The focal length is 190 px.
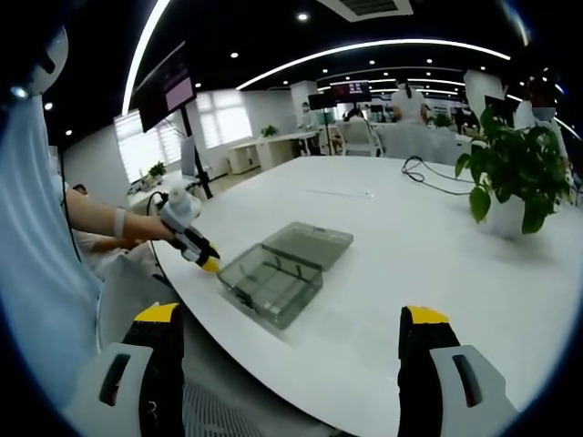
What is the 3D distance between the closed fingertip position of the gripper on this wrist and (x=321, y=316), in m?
0.17

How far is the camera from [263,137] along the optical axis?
164.37 inches

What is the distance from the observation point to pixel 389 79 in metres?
4.16

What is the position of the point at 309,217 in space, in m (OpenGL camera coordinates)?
(0.049, 0.016, -0.553)

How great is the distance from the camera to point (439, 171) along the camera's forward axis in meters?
0.70

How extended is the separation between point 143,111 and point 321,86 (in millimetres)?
5886

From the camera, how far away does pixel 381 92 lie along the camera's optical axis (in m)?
4.73

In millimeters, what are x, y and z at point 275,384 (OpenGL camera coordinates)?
(-21, -207, -181)

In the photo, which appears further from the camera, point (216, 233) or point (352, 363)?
point (216, 233)

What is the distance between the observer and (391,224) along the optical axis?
0.44 meters

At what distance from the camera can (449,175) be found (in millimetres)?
646

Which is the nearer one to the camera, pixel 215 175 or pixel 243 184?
pixel 243 184

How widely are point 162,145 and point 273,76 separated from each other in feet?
12.04

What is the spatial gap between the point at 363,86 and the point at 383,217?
8.575ft

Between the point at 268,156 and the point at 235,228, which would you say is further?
the point at 268,156

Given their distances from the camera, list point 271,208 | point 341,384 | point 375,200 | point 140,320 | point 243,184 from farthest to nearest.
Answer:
point 243,184, point 271,208, point 375,200, point 341,384, point 140,320

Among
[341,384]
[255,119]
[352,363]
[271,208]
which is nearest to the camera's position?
[341,384]

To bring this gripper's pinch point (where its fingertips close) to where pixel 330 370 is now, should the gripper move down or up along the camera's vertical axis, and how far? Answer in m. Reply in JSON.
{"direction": "down", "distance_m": 0.126}

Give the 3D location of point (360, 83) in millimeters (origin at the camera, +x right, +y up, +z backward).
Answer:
(964, 1977, -2081)

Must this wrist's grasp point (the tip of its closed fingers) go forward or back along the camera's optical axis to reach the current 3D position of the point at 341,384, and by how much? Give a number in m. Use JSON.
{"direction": "forward", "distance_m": 0.042}

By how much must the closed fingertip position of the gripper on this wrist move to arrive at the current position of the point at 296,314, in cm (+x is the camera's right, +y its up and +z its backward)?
(0.3, -7.9, -14.7)

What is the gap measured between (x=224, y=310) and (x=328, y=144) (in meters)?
4.10

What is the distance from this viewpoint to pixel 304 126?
4.15 meters

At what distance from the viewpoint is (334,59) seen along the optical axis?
12.109ft

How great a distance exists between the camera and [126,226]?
27.4 cm

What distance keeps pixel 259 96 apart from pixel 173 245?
6259 millimetres

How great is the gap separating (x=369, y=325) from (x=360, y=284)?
3.32 inches
